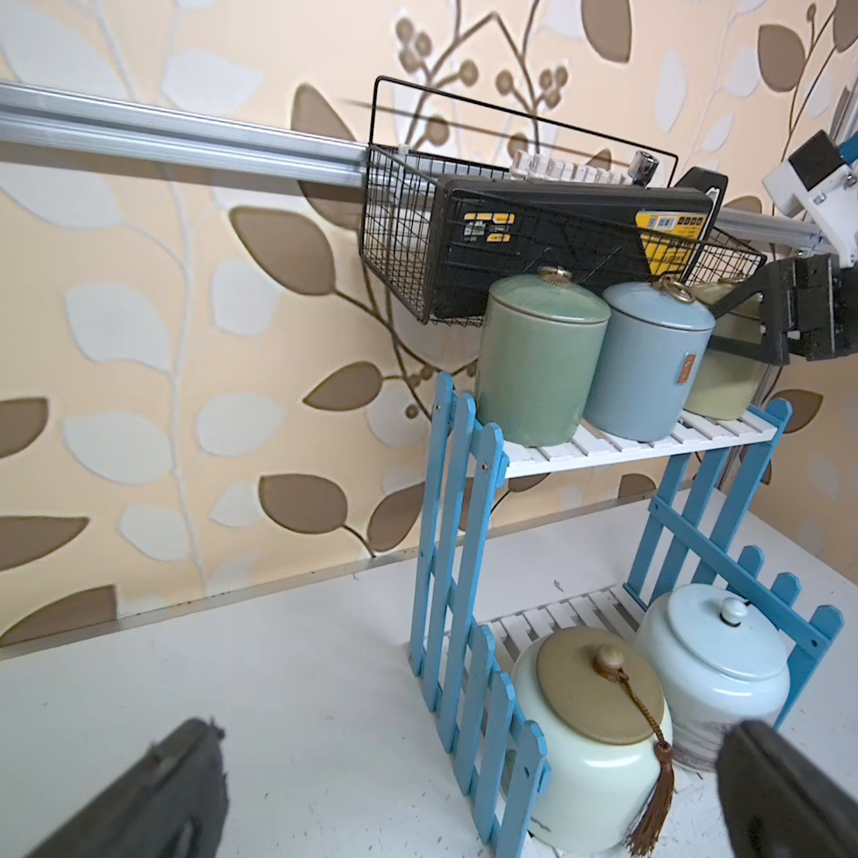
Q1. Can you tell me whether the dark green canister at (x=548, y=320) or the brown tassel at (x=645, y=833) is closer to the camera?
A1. The dark green canister.

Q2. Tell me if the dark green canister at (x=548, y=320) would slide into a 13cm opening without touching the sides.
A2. Yes.

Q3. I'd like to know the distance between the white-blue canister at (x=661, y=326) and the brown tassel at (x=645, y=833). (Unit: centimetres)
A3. 34cm.

